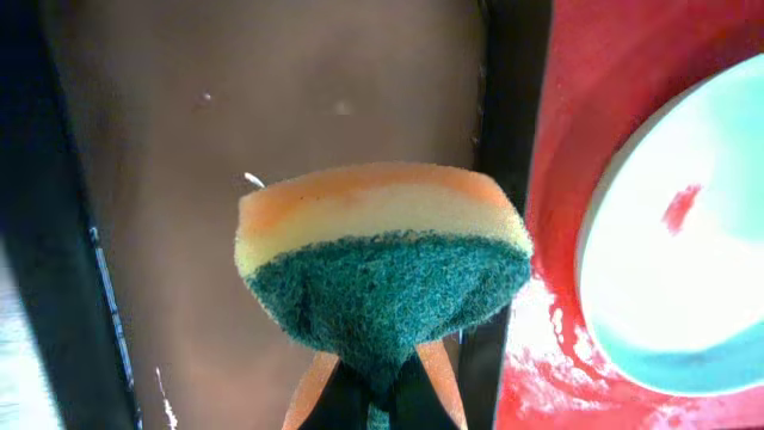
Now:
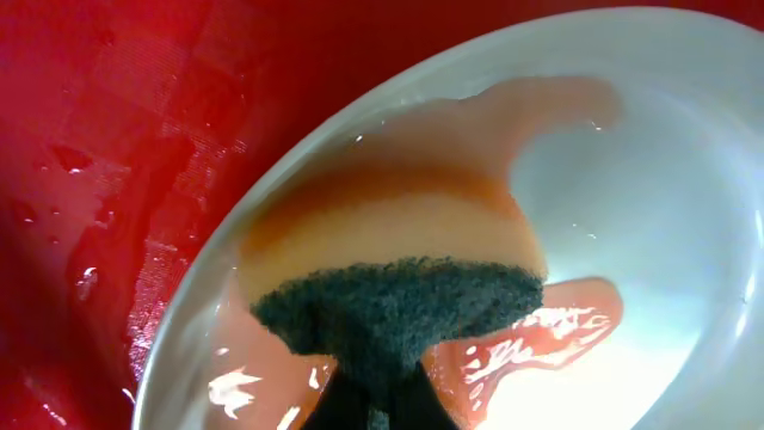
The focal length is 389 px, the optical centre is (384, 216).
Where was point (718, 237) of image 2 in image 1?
out of view
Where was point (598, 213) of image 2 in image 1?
out of view
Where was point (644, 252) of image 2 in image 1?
out of view
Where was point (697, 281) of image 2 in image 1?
out of view
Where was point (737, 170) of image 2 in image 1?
out of view
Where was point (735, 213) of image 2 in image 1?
out of view
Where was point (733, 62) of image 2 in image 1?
out of view
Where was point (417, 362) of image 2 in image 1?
on the gripper
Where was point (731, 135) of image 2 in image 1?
out of view
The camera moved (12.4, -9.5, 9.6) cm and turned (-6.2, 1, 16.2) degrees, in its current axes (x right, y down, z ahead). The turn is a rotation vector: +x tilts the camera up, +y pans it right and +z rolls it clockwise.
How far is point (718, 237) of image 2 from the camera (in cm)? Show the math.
In image 1: out of view, so can't triangulate
Depth by eye ≈ 11.3 cm
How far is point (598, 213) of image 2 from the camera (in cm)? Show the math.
In image 1: out of view, so can't triangulate
Depth by eye ≈ 10.1 cm
